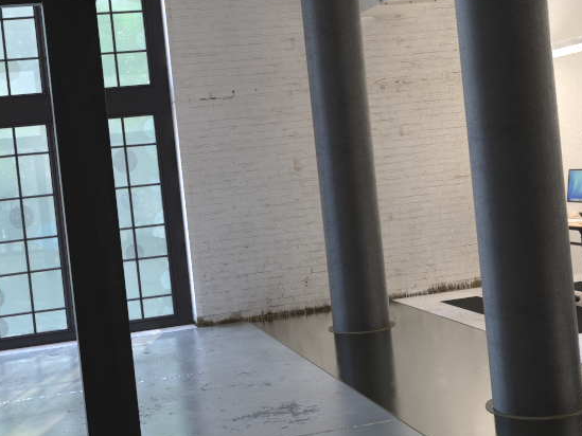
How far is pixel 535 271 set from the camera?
545 centimetres

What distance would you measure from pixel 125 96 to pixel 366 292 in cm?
319

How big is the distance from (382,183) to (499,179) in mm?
4531

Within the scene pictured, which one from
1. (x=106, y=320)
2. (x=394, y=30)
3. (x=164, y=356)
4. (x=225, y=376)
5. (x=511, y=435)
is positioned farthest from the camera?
(x=394, y=30)

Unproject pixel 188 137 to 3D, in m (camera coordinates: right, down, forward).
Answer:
(-1.04, -0.82, 9.40)

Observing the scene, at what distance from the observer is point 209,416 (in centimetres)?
616

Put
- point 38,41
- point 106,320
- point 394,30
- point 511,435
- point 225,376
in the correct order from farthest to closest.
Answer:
point 394,30 > point 38,41 > point 225,376 > point 511,435 > point 106,320

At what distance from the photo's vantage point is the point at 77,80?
2.80m

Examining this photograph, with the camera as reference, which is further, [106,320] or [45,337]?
[45,337]

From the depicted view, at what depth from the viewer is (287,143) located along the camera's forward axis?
381 inches

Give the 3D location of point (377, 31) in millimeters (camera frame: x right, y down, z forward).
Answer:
(915, -1975, 9905)

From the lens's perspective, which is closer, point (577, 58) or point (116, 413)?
point (116, 413)

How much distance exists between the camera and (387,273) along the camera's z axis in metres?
10.0

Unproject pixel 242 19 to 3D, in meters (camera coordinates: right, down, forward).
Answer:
(-0.50, -2.03, 9.51)

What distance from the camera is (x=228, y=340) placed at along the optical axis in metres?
8.69

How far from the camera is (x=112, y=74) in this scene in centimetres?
949

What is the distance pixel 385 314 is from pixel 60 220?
3375mm

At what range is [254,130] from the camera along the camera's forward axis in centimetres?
958

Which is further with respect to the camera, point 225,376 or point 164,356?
point 164,356

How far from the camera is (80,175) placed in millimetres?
2817

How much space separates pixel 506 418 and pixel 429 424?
17.3 inches

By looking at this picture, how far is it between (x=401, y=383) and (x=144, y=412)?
177 cm

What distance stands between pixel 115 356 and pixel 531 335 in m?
3.25
